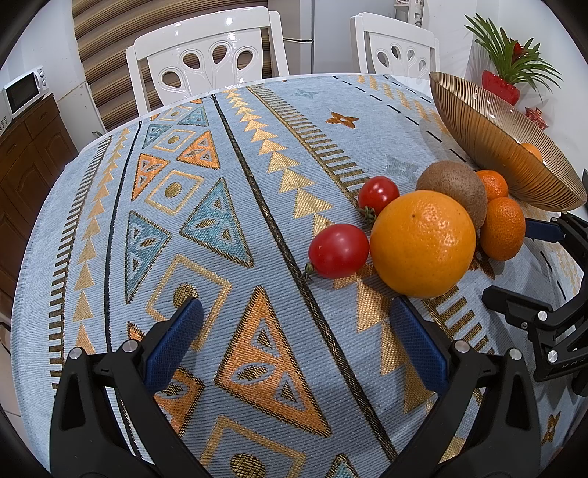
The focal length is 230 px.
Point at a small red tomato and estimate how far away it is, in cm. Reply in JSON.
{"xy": [340, 249], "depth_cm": 10.8}
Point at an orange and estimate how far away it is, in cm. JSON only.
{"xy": [423, 236], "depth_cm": 8.7}
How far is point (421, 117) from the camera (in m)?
0.259
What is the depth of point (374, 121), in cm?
23.8
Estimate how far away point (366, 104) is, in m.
0.269
